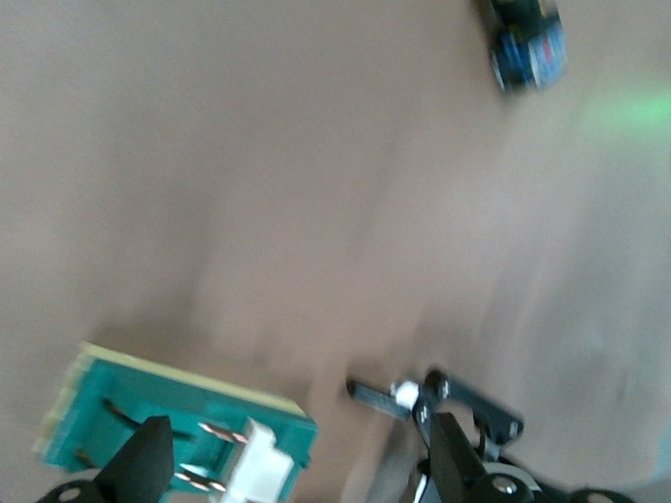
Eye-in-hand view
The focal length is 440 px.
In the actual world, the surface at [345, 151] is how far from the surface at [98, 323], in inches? around 5.9 in
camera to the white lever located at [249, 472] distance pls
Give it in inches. around 7.8 in
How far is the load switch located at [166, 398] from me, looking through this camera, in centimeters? around 17.6 cm
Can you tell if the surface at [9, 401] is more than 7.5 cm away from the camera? yes
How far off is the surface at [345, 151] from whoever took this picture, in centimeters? around 24.6 cm
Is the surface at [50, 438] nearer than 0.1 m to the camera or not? no
